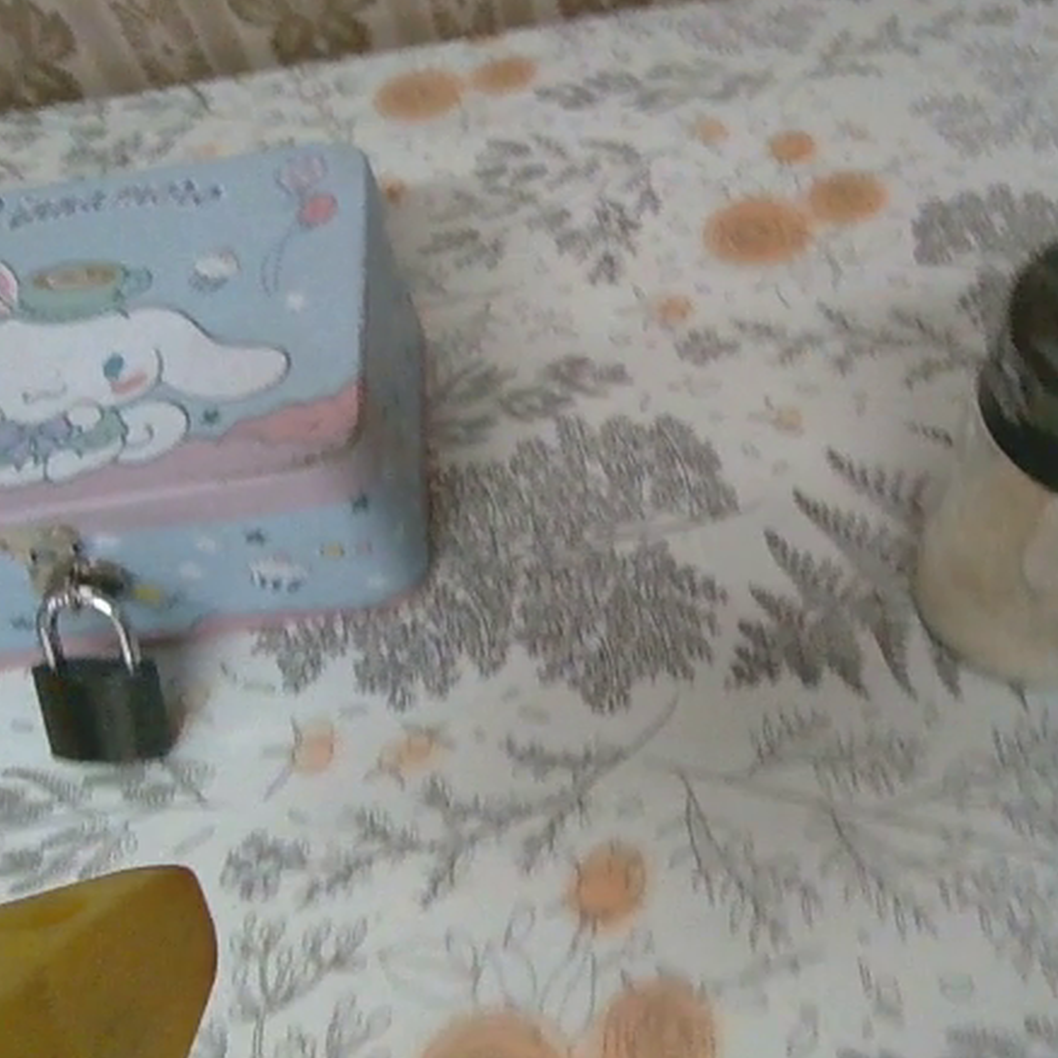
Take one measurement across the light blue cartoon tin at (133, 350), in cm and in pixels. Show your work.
Physical span ≈ 14.1 cm
Edge pixels: (109, 177), (173, 631)
Span in the image = √((173 − 109)² + (631 − 177)²) = 458 px
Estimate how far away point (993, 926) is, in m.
0.234
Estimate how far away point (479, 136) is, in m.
0.413
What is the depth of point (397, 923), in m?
0.242
